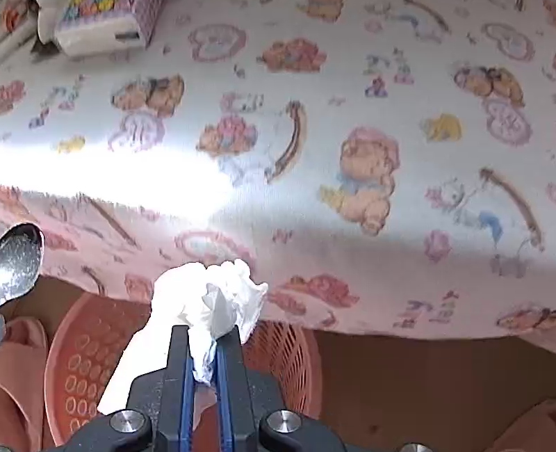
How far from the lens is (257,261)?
164 millimetres

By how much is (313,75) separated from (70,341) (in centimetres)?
31.7

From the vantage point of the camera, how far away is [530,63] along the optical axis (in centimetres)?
19.4

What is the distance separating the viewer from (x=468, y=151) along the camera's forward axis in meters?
0.164

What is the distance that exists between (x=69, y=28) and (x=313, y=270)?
7.10 inches

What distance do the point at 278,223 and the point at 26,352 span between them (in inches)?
20.90

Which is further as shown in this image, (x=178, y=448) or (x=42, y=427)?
(x=42, y=427)

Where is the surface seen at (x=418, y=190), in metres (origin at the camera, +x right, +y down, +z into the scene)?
(0.053, -0.013, 0.154)

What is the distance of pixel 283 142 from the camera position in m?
0.171

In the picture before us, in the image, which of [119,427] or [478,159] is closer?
[119,427]

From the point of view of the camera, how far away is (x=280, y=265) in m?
0.163

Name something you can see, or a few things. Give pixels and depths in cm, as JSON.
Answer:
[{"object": "bear-print tablecloth", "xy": [343, 72], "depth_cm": 19.1}, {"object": "tissue pack", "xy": [114, 1], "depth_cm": 19.6}, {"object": "basket", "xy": [86, 370], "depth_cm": 37.4}]

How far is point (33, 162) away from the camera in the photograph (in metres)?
0.177

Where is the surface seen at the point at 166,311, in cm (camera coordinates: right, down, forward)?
(-3.4, 2.7, 12.7)

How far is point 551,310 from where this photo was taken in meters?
0.149

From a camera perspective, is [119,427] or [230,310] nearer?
[119,427]

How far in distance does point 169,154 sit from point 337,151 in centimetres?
6.9

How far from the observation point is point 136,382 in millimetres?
96
